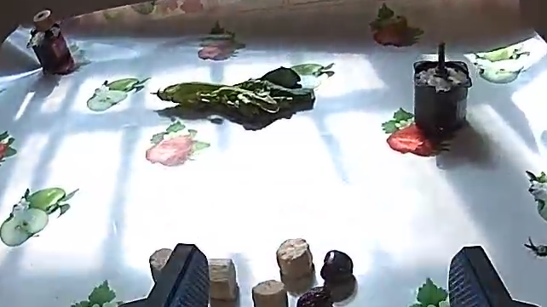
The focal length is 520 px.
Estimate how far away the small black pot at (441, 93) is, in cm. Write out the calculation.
True size ≈ 5.8 cm
Edge pixels: (412, 94), (468, 94)
Apparent size = 468 − 412 = 56 px
Distance = focal length × true size ÷ apparent size = 520 × 5.8 ÷ 56 = 53.9 cm
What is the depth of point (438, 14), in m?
0.76
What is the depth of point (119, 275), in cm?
40.6
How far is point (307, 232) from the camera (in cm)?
44.2
